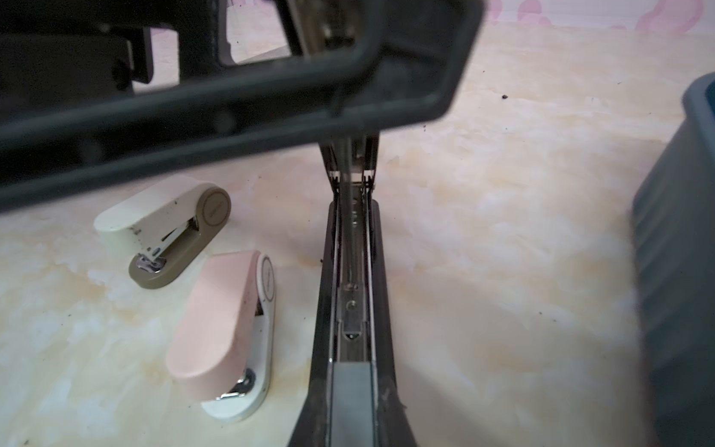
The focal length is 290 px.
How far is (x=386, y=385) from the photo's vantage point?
74 mm

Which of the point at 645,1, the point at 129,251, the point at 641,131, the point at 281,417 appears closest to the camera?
the point at 281,417

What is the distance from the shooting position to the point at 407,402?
0.376 ft

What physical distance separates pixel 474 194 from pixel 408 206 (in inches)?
1.81

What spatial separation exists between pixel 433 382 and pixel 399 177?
12.9 centimetres

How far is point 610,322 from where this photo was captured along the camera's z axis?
5.30 inches

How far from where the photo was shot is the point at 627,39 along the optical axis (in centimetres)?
36.7

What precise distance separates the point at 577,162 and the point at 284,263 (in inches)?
8.44

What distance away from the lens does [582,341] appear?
0.424ft

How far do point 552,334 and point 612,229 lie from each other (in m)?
0.083

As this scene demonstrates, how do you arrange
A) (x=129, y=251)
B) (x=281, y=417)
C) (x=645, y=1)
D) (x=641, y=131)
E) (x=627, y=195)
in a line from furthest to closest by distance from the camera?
(x=645, y=1)
(x=641, y=131)
(x=627, y=195)
(x=129, y=251)
(x=281, y=417)

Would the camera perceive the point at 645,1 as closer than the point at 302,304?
No

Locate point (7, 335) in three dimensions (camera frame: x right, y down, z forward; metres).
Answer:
(-0.180, 0.054, 0.140)

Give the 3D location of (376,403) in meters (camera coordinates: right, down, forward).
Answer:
(0.005, 0.043, 0.073)

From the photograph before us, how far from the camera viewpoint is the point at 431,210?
186mm

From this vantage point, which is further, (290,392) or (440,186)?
(440,186)

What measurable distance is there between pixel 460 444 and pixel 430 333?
40 mm

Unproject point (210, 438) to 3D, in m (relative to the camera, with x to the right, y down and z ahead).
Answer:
(-0.058, 0.079, 0.109)

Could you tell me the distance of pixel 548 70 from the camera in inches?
12.54

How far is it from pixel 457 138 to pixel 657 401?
0.609 feet

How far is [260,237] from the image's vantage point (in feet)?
0.584

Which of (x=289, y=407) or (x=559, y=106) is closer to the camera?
(x=289, y=407)

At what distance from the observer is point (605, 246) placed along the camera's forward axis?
0.163 m
